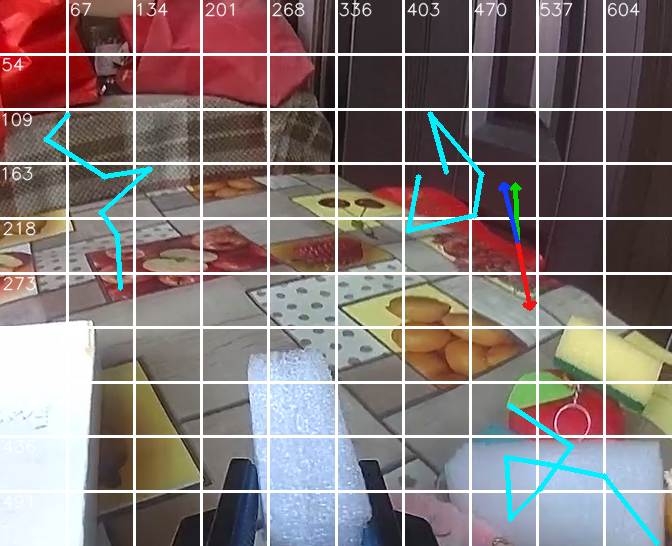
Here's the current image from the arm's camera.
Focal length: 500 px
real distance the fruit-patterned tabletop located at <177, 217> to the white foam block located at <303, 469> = 0.516 m.
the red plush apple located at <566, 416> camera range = 0.224 m.
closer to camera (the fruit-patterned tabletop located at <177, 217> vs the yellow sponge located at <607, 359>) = The yellow sponge.
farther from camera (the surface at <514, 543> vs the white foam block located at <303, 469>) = The surface at <514, 543>.
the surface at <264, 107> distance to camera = 0.759 m.
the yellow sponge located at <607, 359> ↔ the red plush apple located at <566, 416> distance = 0.037 m.
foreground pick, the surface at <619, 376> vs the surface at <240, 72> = The surface at <619, 376>.
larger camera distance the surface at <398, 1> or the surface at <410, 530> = The surface at <398, 1>.
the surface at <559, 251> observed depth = 0.747 m.
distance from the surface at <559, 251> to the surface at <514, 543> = 0.675 m.
